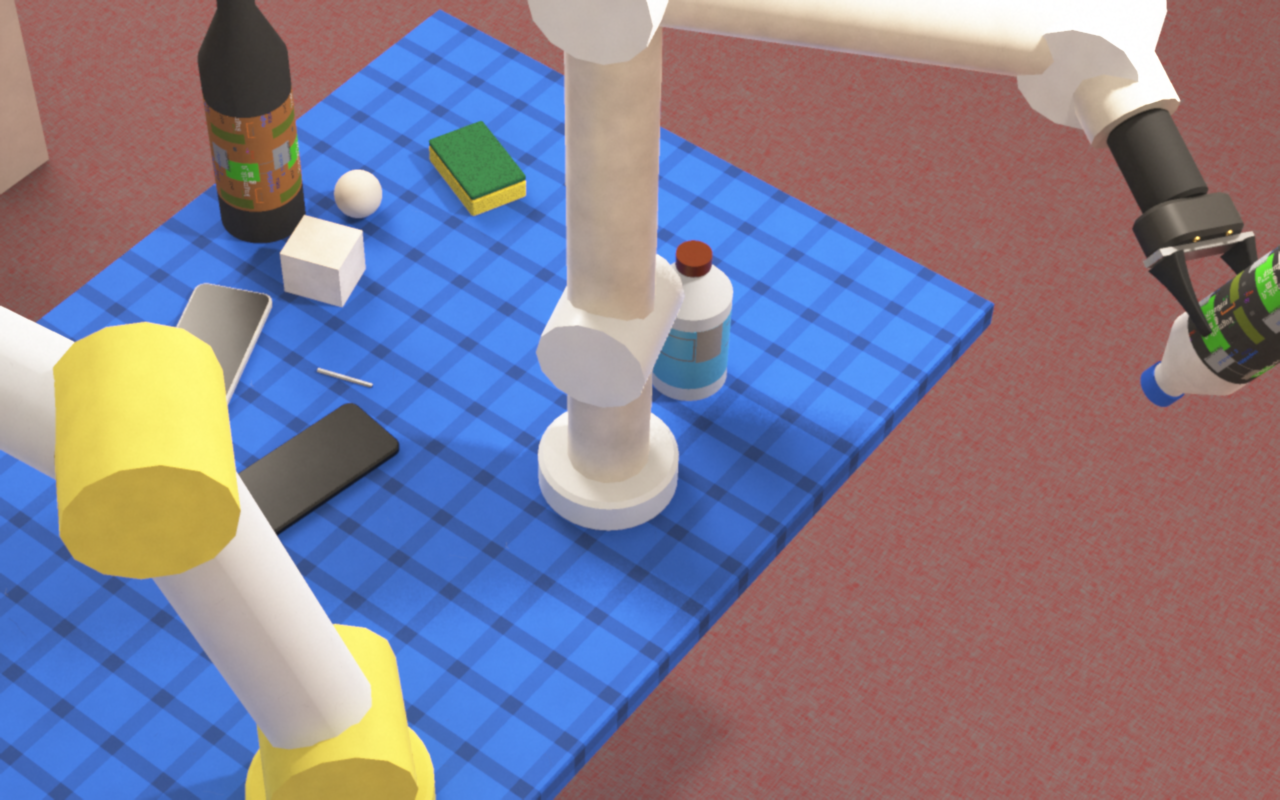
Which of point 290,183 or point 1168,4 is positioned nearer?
point 290,183

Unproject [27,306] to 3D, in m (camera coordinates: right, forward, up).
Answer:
(-0.795, 3.137, 0.121)

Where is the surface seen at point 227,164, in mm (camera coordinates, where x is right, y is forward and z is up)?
(-356, 2087, 203)

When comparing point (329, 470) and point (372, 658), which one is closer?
point (372, 658)

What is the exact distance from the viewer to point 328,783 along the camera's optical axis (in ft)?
5.397

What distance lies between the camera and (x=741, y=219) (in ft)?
7.177

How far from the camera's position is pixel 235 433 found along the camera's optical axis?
6.585 ft

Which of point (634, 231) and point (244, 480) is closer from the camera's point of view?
point (634, 231)

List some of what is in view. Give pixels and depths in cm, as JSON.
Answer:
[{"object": "block", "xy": [323, 261], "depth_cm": 207.5}, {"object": "bottle", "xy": [1229, 342], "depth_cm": 160.2}]

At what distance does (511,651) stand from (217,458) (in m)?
0.515

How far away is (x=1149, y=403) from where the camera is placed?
3071mm

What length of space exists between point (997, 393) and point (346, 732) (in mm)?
1595

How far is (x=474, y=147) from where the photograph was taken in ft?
7.228

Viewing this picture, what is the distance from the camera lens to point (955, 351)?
82.72 inches

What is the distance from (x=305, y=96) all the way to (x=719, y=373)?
153.8cm

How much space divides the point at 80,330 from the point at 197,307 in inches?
3.99

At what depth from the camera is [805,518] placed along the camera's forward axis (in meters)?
1.984

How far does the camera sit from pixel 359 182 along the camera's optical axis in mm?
2148
